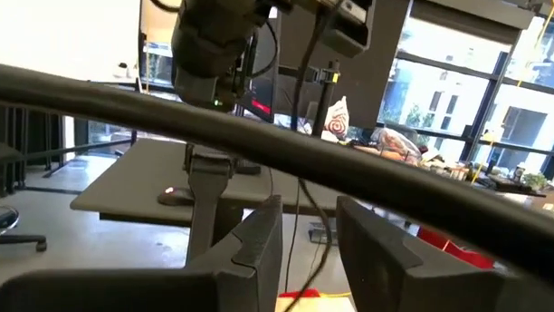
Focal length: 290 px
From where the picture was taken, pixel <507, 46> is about 3427 millimeters away.
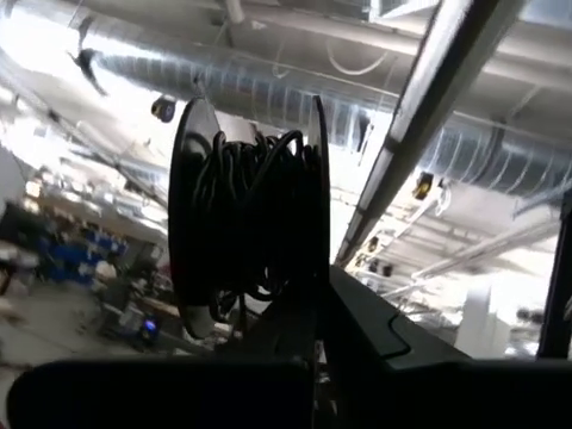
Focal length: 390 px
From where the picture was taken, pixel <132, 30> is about 2904 millimeters away.
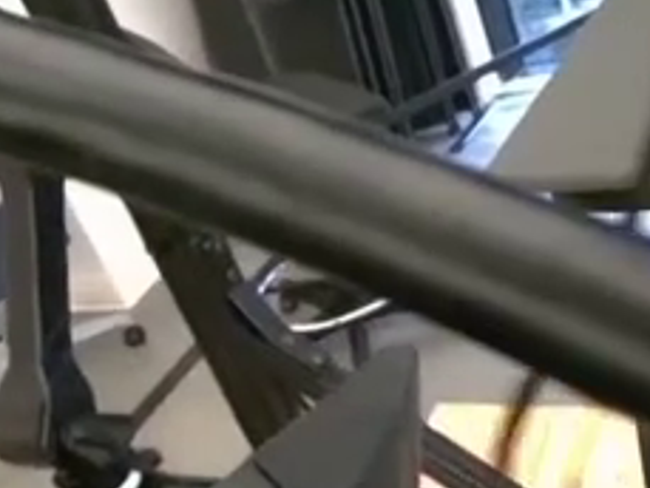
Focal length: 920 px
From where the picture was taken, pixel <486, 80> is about 3216 millimeters away.
